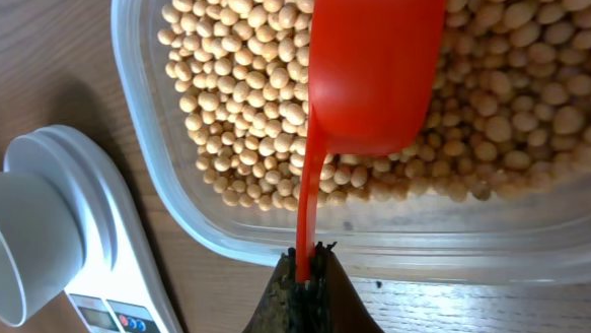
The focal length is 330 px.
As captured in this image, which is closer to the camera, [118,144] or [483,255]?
[483,255]

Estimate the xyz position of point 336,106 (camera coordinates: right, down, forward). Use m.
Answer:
(0.011, -0.016, 0.090)

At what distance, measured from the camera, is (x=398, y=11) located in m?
0.081

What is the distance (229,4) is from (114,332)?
350 mm

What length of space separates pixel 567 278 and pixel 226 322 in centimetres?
22.4

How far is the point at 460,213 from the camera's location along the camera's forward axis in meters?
0.150

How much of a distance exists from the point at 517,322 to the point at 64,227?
0.290m

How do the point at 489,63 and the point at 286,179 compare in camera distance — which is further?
the point at 286,179

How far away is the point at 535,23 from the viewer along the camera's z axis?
83 millimetres

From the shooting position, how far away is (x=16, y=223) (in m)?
0.217

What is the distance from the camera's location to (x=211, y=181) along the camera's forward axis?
0.450 ft

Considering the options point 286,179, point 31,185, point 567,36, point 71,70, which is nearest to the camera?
point 567,36

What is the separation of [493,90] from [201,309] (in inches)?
10.49

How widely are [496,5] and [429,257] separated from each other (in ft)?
0.389

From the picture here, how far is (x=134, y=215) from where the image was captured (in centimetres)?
26.5

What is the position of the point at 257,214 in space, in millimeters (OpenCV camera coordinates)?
(-15, 19, 134)

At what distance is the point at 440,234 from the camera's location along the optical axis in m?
0.157

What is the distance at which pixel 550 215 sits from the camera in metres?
0.133

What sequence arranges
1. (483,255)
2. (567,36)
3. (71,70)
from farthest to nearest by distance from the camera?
(71,70) → (483,255) → (567,36)

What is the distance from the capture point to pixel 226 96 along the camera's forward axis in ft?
0.417

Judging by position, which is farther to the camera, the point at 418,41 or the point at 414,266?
the point at 414,266

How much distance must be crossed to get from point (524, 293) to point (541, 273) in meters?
0.013

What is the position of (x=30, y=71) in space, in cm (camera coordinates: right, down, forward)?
(-24.6, -8.8, 30.5)
